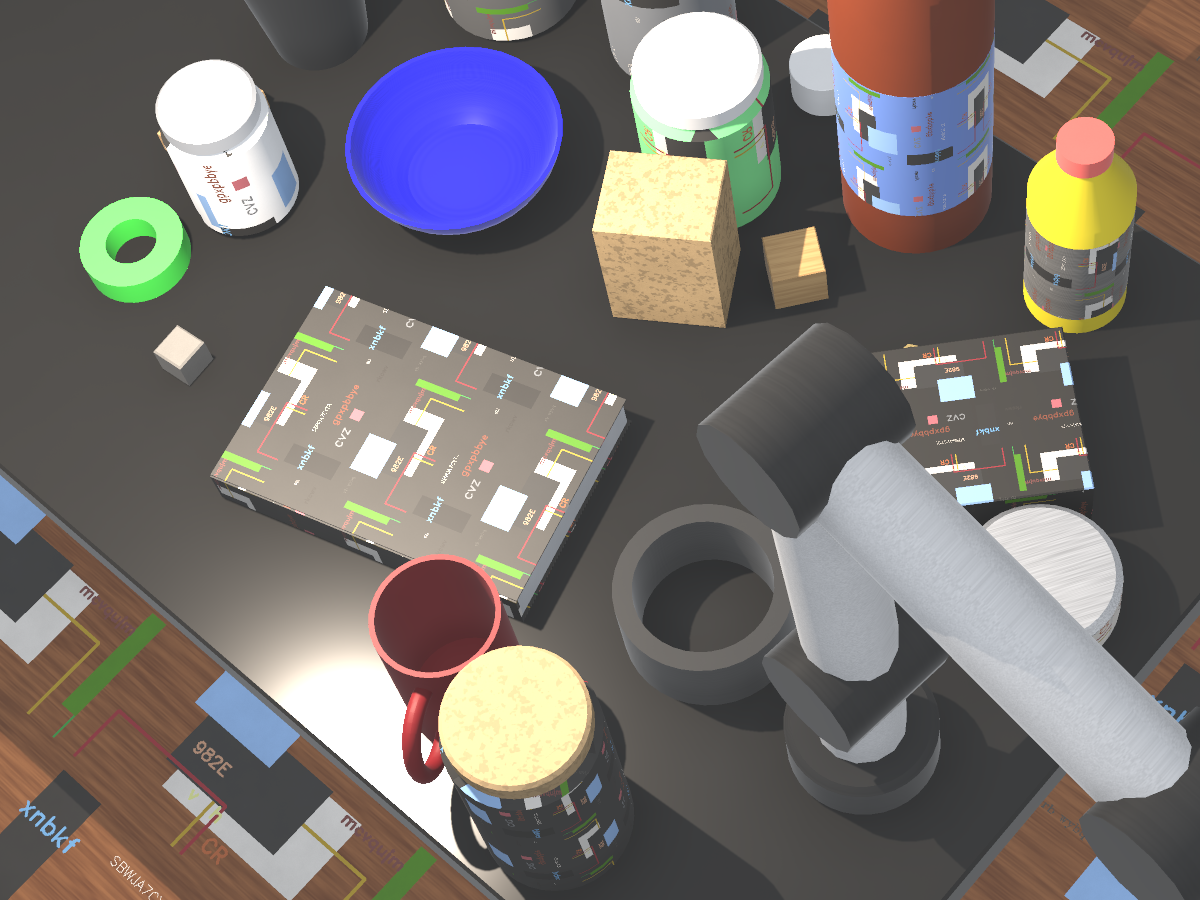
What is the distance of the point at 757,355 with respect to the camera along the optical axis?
56.06 inches

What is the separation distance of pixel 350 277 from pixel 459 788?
410 mm

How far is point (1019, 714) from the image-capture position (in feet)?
3.316

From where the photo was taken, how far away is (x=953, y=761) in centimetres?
129.4

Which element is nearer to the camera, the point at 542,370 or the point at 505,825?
the point at 505,825

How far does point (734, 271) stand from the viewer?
4.739ft

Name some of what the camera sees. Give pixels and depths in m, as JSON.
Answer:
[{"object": "cube", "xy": [795, 267], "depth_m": 1.411}, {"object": "mug", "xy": [433, 636], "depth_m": 1.345}]

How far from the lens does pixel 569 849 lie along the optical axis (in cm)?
123.3

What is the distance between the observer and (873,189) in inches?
55.00

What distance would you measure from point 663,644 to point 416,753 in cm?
14.3

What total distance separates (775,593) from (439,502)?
20.3 centimetres

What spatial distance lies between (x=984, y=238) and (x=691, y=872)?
1.367ft

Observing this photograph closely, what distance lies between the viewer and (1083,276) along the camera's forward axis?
134.9 centimetres

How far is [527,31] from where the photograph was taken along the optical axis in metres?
1.540

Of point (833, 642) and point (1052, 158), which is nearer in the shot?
point (833, 642)

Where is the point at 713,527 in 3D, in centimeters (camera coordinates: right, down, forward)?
(6.1, 4.2, 133.0)

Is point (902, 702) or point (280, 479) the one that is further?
point (280, 479)

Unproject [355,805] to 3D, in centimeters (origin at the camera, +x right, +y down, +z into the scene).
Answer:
(-20.9, 30.3, 210.4)
